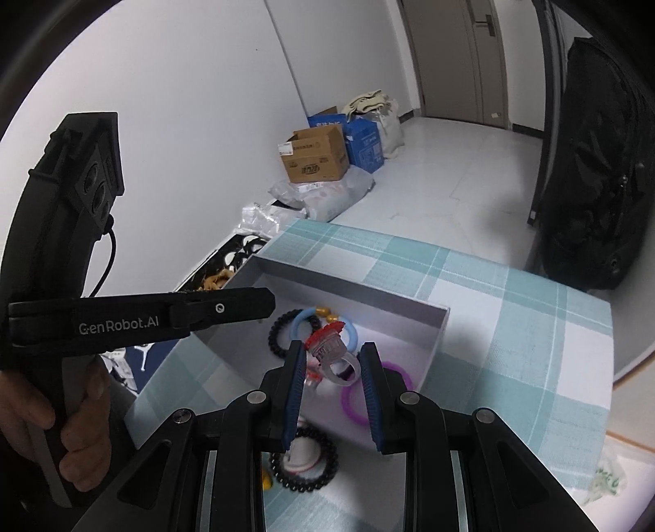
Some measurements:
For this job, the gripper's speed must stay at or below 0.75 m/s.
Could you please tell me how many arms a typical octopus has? Eight arms
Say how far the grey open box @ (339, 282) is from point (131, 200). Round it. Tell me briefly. Straight line: 95 centimetres.
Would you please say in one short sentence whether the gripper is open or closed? The gripper is open.
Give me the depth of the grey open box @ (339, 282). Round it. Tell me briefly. Looks like 19 centimetres.
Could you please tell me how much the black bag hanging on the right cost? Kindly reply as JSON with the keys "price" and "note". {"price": null, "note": "The price can't be told from the photo."}
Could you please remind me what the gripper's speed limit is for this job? 0.75 m/s
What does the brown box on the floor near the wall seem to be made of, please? Cardboard
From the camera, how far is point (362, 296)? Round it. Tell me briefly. About 19 centimetres.
